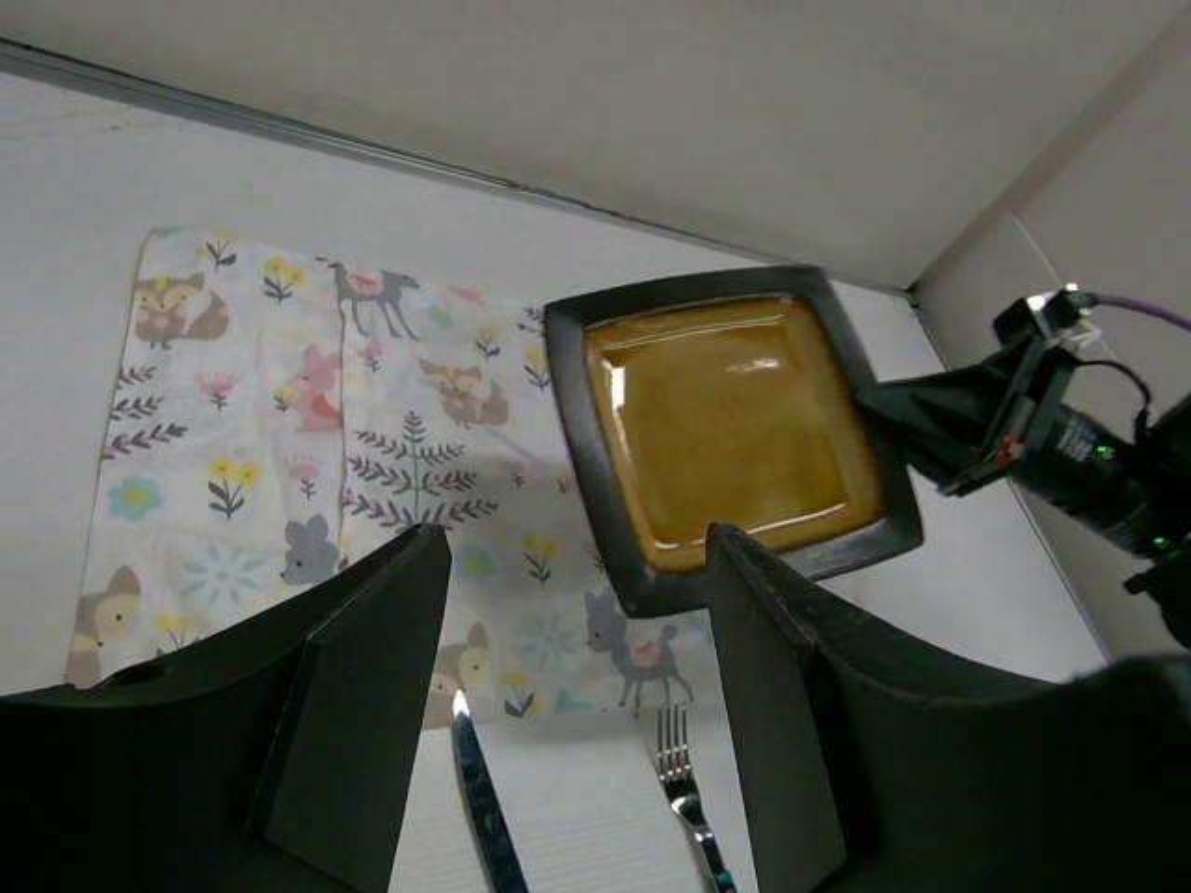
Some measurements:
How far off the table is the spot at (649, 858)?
Its height is 0mm.
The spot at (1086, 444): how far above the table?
It's 240mm up.
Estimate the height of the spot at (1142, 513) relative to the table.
It's 235mm up.
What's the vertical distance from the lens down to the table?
It's 413mm up.
